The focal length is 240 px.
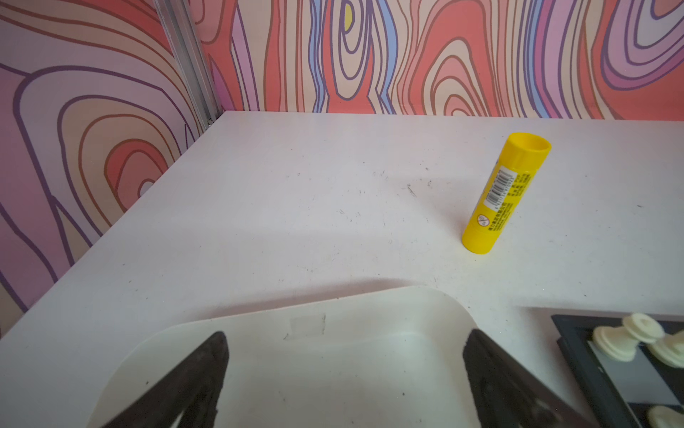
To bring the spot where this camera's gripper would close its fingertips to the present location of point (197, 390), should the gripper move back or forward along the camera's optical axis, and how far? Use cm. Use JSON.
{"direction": "back", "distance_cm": 1.7}

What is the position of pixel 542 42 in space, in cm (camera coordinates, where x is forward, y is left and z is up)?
(39.0, -32.6, 25.7)

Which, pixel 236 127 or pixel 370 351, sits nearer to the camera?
pixel 370 351

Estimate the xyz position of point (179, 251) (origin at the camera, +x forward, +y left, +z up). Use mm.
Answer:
(217, 150, -34)

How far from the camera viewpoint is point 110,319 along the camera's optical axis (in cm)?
17.4

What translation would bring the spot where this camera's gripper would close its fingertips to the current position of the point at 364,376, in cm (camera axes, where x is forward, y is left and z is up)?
(5.2, -1.4, -4.4)

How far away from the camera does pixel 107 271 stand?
0.667 ft

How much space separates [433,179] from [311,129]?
20.7 centimetres

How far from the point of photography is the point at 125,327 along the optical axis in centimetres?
17.0

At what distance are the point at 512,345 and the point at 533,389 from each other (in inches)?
4.71

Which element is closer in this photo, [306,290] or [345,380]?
[345,380]

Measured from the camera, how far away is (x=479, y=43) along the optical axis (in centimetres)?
39.5

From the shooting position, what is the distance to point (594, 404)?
12.6 cm

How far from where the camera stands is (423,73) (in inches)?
16.69

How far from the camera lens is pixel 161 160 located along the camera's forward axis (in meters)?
0.378

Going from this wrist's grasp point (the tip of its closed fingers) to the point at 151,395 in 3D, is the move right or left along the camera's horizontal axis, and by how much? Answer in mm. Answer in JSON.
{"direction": "left", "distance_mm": 50}

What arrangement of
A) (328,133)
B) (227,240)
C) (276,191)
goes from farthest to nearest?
1. (328,133)
2. (276,191)
3. (227,240)

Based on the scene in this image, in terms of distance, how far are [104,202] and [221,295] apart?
0.238 metres

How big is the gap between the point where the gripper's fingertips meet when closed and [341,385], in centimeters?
6.8

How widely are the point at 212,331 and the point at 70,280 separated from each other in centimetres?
16.5

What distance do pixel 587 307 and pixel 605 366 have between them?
6.0 centimetres

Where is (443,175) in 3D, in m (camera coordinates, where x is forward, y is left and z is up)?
(0.299, -0.125, 0.041)

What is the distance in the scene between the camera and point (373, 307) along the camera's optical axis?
0.482 feet

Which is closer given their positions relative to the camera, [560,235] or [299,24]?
[560,235]

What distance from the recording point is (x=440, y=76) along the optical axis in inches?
16.72

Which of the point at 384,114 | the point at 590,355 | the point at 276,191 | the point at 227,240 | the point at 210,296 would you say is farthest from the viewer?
the point at 384,114

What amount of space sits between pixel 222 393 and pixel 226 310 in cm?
5.2
